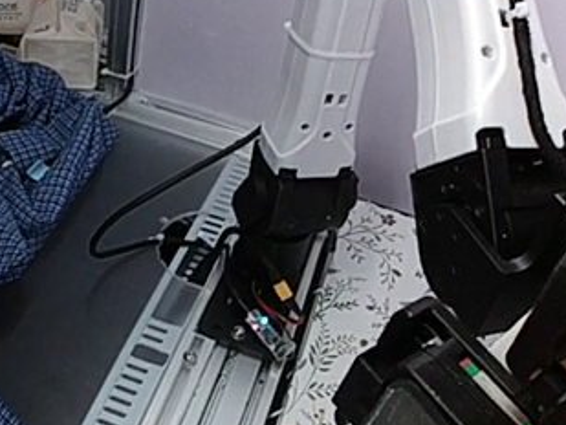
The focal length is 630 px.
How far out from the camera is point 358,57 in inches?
16.22

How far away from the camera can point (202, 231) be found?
0.61 meters

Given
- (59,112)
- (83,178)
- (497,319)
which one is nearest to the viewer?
(497,319)

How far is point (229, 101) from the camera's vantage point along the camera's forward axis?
737mm

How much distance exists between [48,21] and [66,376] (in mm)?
456

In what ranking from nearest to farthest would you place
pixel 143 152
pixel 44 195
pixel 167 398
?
pixel 167 398
pixel 44 195
pixel 143 152

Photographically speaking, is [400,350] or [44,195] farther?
[44,195]

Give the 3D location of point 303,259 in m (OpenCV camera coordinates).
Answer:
(0.019, 0.043, 0.577)

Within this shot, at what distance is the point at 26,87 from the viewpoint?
62.9 centimetres

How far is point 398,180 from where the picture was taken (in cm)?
74.3

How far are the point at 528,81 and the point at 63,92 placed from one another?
1.722 ft

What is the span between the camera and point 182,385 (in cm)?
47.6

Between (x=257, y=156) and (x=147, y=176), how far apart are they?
0.698ft

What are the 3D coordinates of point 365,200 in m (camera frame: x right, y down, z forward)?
(0.093, -0.014, 0.705)

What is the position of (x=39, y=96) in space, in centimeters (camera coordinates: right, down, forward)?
(-26.0, -12.6, 62.8)

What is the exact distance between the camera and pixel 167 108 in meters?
0.75

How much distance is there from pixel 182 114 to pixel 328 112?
0.35 m

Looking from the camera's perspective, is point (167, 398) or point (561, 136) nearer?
point (561, 136)

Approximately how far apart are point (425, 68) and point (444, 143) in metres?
0.04

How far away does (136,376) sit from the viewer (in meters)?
0.47

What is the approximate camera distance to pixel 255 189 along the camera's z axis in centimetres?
47.9

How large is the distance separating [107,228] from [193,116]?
0.715ft

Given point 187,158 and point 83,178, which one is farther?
point 187,158
